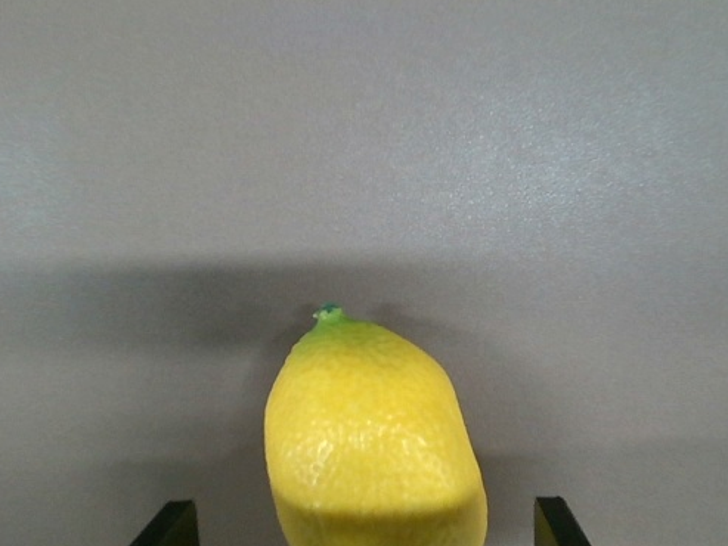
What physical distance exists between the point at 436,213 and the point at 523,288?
39mm

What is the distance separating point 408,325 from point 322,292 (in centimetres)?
3.1

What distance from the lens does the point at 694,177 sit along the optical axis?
0.18 metres

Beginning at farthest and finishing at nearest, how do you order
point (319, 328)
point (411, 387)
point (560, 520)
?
point (319, 328)
point (411, 387)
point (560, 520)

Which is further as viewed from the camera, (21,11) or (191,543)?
(21,11)

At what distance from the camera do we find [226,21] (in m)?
0.19

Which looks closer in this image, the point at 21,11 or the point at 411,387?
the point at 411,387

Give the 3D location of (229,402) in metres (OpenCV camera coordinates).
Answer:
(-0.047, 0.045, 0.201)

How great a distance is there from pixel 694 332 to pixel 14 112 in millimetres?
241

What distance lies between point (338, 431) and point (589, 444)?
0.326ft

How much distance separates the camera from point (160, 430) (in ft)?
0.67

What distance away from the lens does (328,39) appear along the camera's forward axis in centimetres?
19.0

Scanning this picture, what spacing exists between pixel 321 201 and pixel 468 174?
0.164 feet

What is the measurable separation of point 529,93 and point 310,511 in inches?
5.68

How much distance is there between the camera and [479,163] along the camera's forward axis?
0.19 metres

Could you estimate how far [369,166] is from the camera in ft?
0.63

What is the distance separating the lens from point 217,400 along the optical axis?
0.660ft

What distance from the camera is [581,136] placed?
0.19 m

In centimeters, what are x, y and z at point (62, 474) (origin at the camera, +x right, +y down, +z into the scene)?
(-10.7, 7.2, 20.7)

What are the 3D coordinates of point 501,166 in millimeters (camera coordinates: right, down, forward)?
(46, -35, 189)

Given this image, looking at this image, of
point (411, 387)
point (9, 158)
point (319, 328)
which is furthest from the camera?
point (9, 158)

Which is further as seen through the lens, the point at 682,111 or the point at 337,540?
the point at 682,111

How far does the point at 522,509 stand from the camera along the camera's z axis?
196mm
